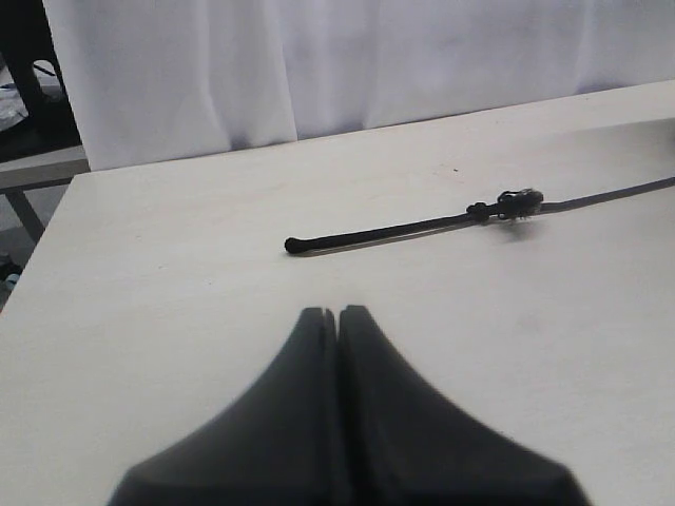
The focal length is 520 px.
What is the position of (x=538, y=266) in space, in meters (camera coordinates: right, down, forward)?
(0.160, 0.029, 0.412)

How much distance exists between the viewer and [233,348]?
1.208 ft

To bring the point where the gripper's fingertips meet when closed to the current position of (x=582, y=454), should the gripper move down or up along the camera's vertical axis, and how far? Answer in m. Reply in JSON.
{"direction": "down", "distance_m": 0.088}

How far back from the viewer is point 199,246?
48.4cm

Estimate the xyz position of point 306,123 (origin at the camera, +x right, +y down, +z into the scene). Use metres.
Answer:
(-0.038, -0.137, 0.674)

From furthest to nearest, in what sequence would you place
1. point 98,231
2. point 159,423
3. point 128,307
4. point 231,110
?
point 231,110, point 98,231, point 128,307, point 159,423

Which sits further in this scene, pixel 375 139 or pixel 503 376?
pixel 375 139

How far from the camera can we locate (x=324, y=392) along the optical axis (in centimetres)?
7.9

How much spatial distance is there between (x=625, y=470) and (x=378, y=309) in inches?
7.05

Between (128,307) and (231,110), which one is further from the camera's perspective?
(231,110)

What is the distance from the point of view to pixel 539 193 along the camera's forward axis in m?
0.461

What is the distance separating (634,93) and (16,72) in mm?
803

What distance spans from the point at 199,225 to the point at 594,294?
1.158ft

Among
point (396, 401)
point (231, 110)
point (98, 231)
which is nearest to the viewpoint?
point (396, 401)

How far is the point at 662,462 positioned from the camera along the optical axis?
0.889 feet

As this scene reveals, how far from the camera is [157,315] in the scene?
406 millimetres

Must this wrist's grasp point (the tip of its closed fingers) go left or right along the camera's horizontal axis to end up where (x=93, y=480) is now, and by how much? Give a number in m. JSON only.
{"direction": "left", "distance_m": 0.137}

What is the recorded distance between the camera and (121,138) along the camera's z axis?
63.0 centimetres

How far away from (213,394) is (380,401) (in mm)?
286

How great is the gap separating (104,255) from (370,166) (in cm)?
29.1

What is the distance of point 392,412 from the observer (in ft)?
0.235

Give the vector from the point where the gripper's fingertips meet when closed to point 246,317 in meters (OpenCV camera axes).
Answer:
(-0.070, 0.035, 0.275)

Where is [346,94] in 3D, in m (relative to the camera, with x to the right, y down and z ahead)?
(0.014, -0.172, 0.662)

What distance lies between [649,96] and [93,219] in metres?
0.679

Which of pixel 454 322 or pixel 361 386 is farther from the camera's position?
pixel 454 322

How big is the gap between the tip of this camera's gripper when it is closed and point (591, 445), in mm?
229

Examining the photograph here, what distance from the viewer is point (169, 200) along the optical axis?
1.846 ft
